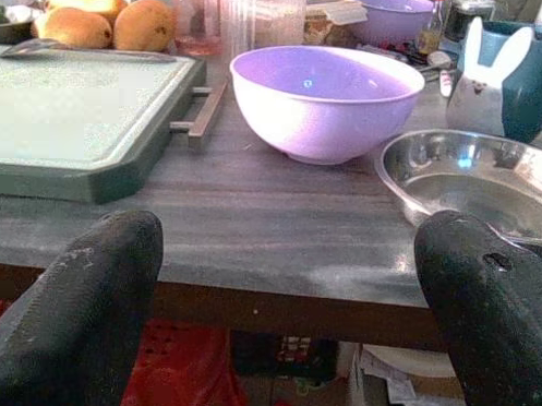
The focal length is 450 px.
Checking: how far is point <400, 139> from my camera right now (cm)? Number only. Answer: 30.6
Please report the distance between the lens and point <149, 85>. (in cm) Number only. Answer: 40.8
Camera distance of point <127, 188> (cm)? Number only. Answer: 27.8
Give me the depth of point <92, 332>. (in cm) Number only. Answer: 6.2
